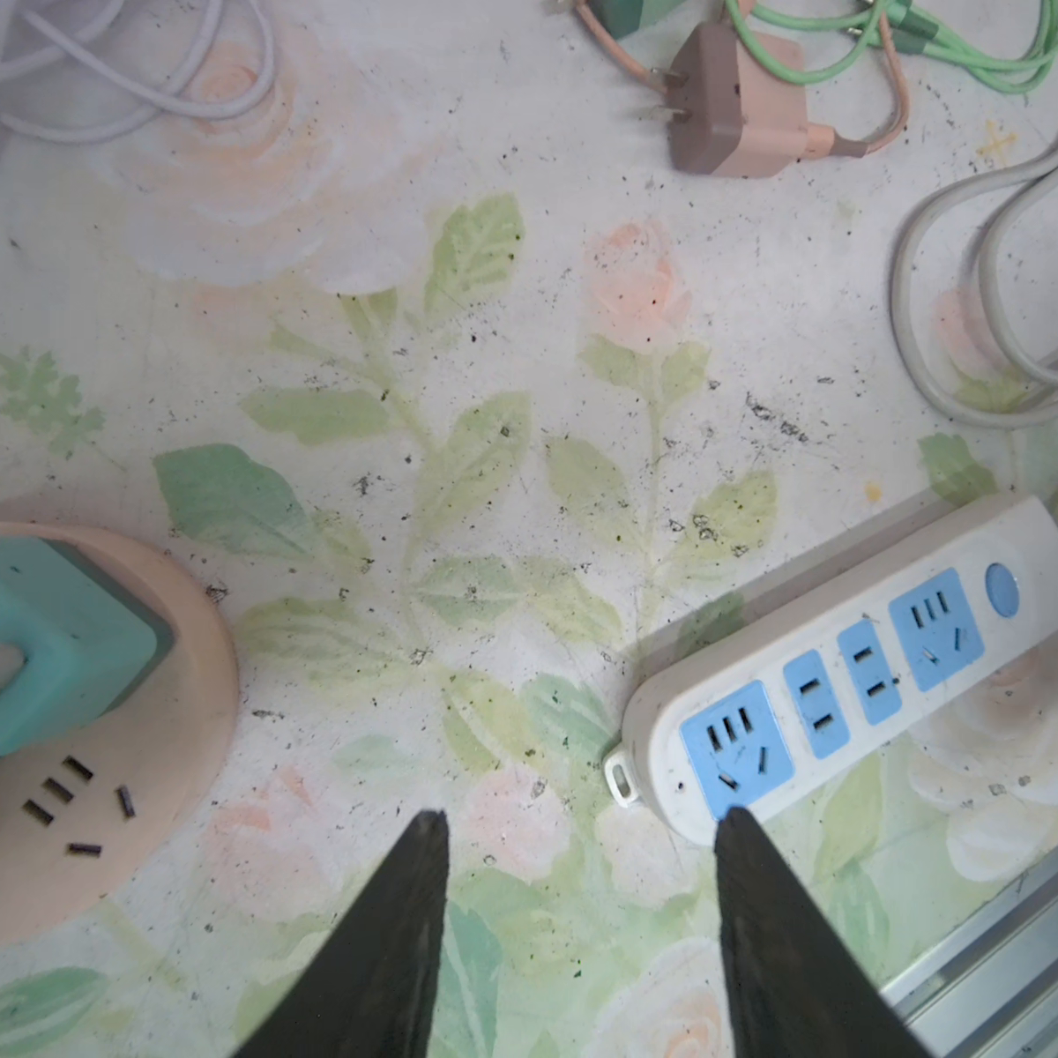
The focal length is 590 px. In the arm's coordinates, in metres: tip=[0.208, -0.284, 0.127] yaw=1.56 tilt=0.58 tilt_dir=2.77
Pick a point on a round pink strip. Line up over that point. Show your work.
Round pink strip: at (171, 659)
Going straight down, the gripper lands at: (513, 689)
Offset right in the picture: about -0.096 m
Offset up in the picture: about 0.019 m
Picture right, in the arm's axes = (cos(yaw), sin(yaw)) = (cos(1.56), sin(1.56)) = (0.011, 1.000)
Picture up, in the arm's axes = (-sin(yaw), cos(yaw)) = (-1.000, 0.011)
Move = offset right * picture right + offset up * picture up = -0.096 * (0.011, 1.000) + 0.019 * (-1.000, 0.011) = (-0.020, -0.096) m
Target = tip + move = (0.208, -0.284) + (-0.020, -0.096) = (0.188, -0.380) m
Length of the move = sqrt((-0.020)^2 + (-0.096)^2) = 0.098 m
Already lined up (within 0.02 m)? 0.098 >= 0.02, so no
